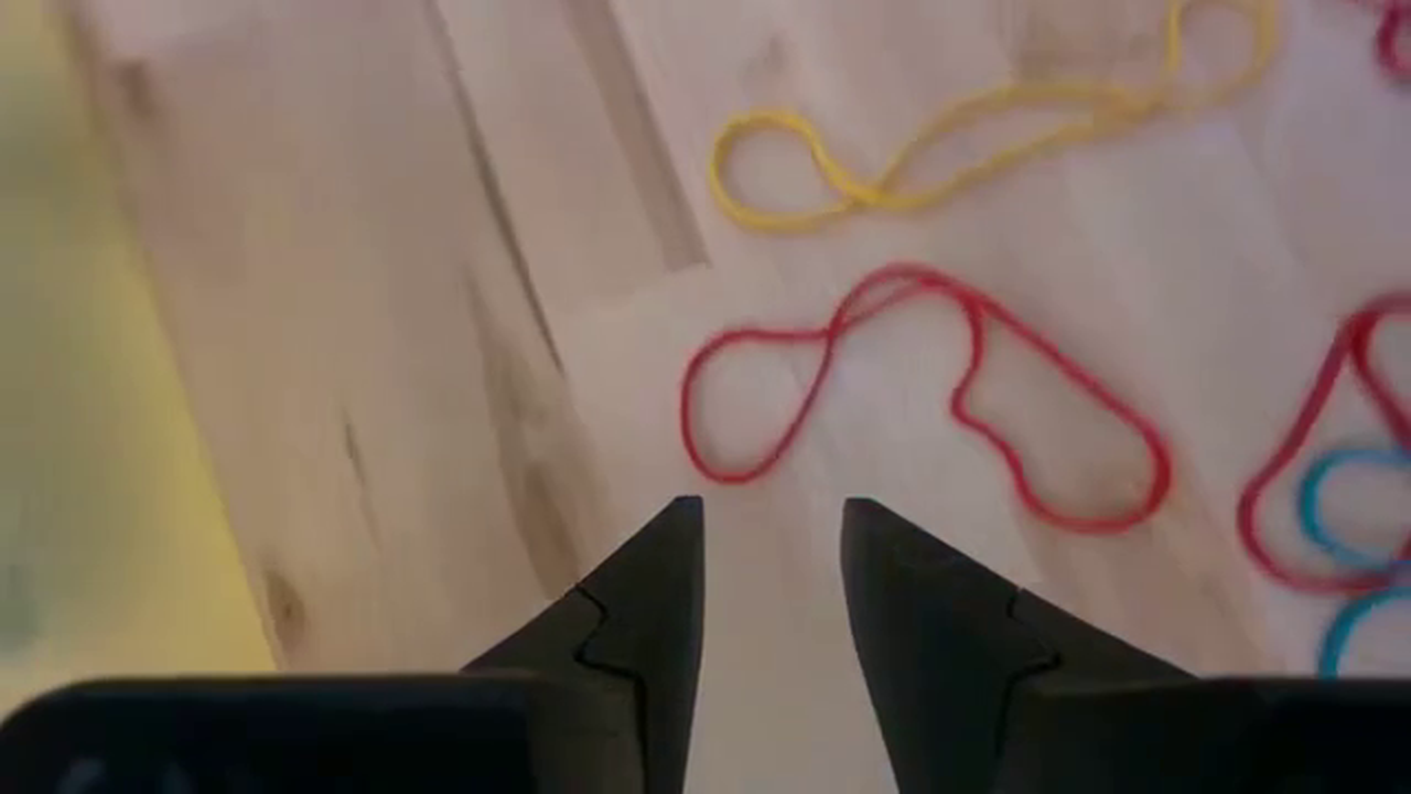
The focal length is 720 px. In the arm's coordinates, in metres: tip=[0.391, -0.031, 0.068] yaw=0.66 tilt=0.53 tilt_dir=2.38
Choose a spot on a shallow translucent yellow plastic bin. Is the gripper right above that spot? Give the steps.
Shallow translucent yellow plastic bin: pixel (124, 594)
Where the gripper would land: (777, 529)
Offset right in the picture ≈ -0.160 m
Offset up in the picture ≈ -0.016 m
Picture right, in the arm's axes = (cos(yaw), sin(yaw)) = (cos(0.66), sin(0.66)) = (0.790, 0.613)
Picture up, in the arm's axes = (-sin(yaw), cos(yaw)) = (-0.613, 0.790)
Move = offset right × picture right + offset up × picture up = -0.160 × (0.790, 0.613) + (-0.016) × (-0.613, 0.790) = (-0.117, -0.111) m
Goal = tip + move = (0.391, -0.031) + (-0.117, -0.111) = (0.274, -0.142) m
Length of the move = √((-0.117)² + (-0.111)²) = 0.161 m
Lined up (within 0.02 m)? 0.161 ≥ 0.02, so no
